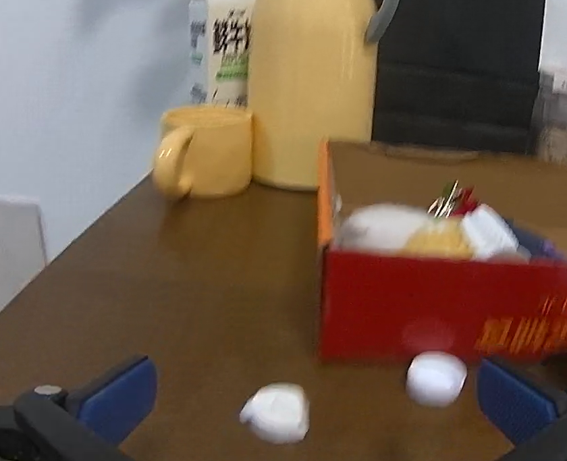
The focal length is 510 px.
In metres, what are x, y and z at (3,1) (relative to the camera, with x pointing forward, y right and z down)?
(0.750, -0.519, -0.415)

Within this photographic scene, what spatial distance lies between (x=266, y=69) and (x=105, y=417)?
44.5 centimetres

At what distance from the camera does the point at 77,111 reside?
0.81 meters

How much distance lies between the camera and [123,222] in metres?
0.44

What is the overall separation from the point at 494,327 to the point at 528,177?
25.0 cm

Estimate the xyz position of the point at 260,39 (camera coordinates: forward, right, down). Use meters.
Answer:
(0.495, -0.025, -0.197)

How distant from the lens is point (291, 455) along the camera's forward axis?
0.21 m

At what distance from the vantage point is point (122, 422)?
11.7 cm

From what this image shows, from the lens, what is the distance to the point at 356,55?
486 millimetres

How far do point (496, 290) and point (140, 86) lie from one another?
0.69 meters

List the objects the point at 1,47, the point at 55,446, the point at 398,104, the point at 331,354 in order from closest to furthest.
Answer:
1. the point at 55,446
2. the point at 331,354
3. the point at 398,104
4. the point at 1,47

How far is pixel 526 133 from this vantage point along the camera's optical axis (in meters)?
0.61

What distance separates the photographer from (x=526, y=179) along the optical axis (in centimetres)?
44.3

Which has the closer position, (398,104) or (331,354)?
(331,354)

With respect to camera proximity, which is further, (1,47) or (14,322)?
(1,47)

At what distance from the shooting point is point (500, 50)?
1.889ft

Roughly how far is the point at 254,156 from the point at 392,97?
0.21 m

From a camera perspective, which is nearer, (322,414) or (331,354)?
(322,414)

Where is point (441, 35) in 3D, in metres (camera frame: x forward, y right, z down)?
(0.588, 0.198, -0.250)

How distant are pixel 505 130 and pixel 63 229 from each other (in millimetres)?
785

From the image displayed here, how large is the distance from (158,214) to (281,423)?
287 mm

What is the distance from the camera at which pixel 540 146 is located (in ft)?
2.01

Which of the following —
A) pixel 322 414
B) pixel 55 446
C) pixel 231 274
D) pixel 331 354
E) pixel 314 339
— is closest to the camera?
pixel 55 446
